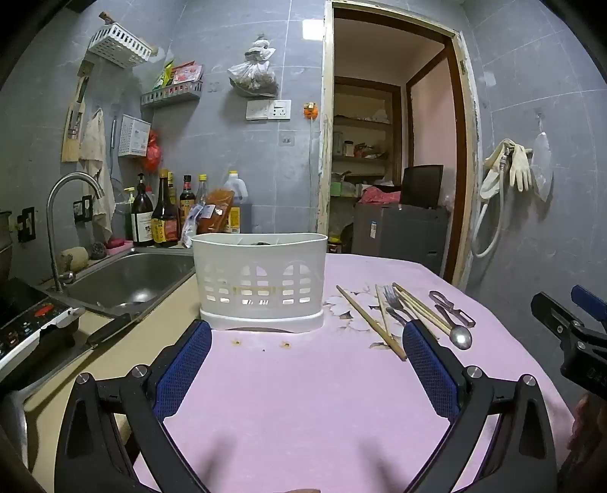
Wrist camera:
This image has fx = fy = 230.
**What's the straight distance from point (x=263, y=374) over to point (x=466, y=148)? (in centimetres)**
Approx. 120.9cm.

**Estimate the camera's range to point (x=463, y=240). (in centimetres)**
Approx. 92.9cm.

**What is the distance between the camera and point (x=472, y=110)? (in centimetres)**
Approx. 73.0cm.

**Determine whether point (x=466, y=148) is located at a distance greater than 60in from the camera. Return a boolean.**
False

